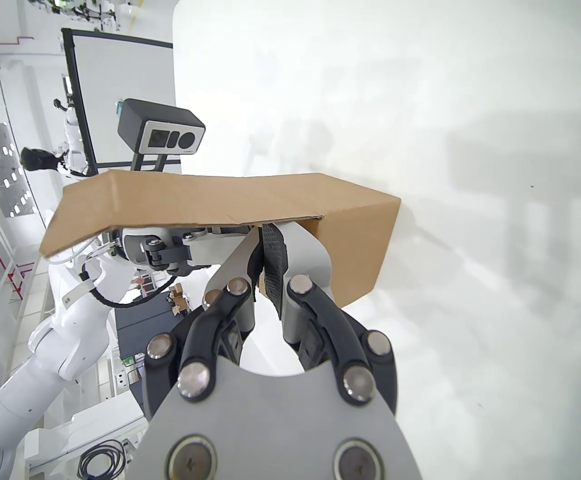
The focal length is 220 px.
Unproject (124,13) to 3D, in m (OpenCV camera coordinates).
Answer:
(-2.849, -4.022, 3.687)

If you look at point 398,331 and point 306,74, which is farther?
point 306,74

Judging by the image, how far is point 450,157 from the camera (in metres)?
0.120

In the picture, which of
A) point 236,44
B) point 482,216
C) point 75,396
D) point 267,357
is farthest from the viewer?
point 75,396

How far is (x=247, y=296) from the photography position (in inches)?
3.35

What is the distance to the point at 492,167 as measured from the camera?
10.5 cm

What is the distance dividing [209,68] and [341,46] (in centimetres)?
27.7

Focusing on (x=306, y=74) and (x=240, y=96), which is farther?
(x=240, y=96)

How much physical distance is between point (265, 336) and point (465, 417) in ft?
0.985

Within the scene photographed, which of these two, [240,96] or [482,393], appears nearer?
[482,393]

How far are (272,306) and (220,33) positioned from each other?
413 mm

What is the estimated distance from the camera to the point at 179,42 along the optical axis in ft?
1.399

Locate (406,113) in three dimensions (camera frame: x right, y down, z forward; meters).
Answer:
(0.082, -0.075, 0.135)

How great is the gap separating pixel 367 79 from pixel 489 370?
0.685ft

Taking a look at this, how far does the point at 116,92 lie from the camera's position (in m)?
0.641

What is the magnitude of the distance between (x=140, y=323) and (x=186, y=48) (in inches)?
221.95

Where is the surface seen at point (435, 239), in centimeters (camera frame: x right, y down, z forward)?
(10.2, 0.6, 13.7)

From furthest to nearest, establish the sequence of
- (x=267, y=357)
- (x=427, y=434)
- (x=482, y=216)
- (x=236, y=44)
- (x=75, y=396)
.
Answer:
(x=75, y=396)
(x=267, y=357)
(x=236, y=44)
(x=427, y=434)
(x=482, y=216)

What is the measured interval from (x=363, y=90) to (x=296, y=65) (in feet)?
0.281

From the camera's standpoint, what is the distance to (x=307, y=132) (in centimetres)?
21.0

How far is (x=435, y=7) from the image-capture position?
4.20 inches

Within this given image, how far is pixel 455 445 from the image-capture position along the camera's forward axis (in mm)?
143

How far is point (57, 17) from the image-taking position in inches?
154.64
